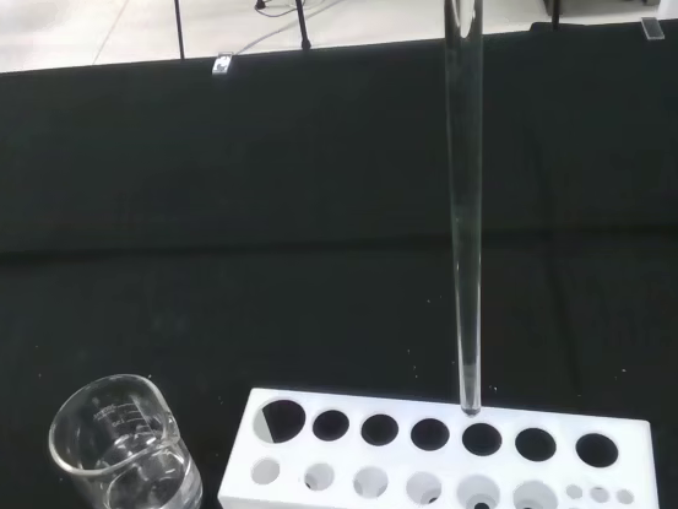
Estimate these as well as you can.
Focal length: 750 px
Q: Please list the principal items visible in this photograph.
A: The photograph shows a glass beaker, a glass tube, a white rack with round holes, and a black cloth held by clips.
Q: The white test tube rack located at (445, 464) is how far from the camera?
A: Around 0.412 m
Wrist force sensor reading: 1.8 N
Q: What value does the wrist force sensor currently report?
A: 1.8 N
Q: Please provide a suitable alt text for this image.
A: A clear glass tube is positioned above a white holed rack on a black-covered surface, with a glass beaker nearby.
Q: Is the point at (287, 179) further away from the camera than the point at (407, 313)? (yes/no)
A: Yes
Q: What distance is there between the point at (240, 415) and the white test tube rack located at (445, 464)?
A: Around 0.194 m
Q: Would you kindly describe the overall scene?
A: The scene shows a surface covered in black cloth, on which a white rack with rows of round holes and a clear glass beaker are placed. A transparent glass tube extends downward from the top of the view toward the rack. A pale floor with thin dark legs and a cable is visible in the background.
